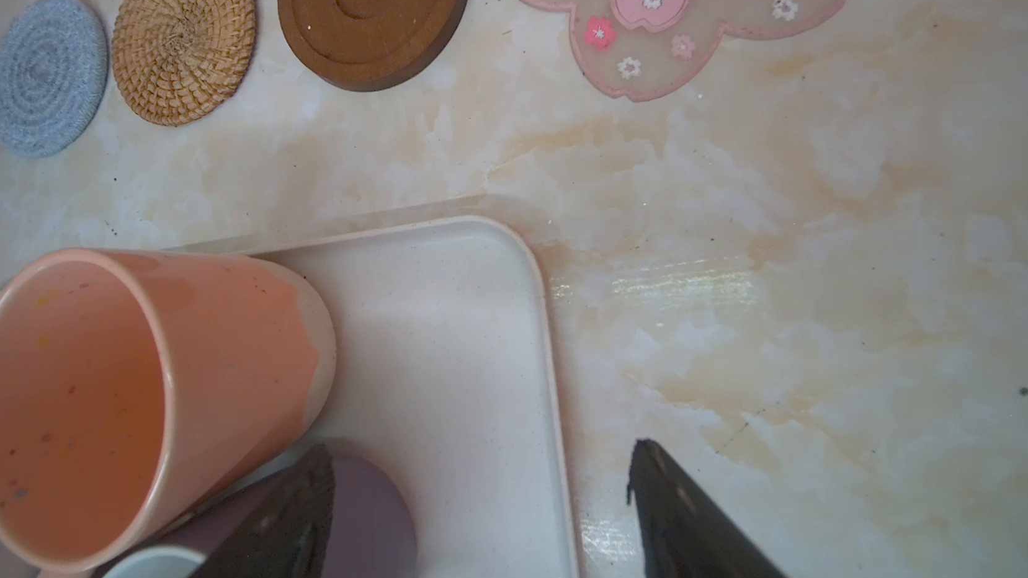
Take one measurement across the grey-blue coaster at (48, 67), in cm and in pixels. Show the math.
True size: about 10.5 cm
Edge pixels: (8, 147), (88, 7)
Size in the image = sqrt((88 - 8)^2 + (147 - 7)^2) = 161 px
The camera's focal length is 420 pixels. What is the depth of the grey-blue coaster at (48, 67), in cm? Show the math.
Depth = focal length * true size / size in the image = 420 * 10.5 / 161 = 27.4 cm
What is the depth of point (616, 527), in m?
0.17
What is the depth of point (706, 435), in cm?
16.8
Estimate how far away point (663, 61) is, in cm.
18.7
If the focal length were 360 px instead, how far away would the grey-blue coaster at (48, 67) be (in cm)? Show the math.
Depth = focal length * true size / size in the image = 360 * 10.5 / 161 = 23.5 cm
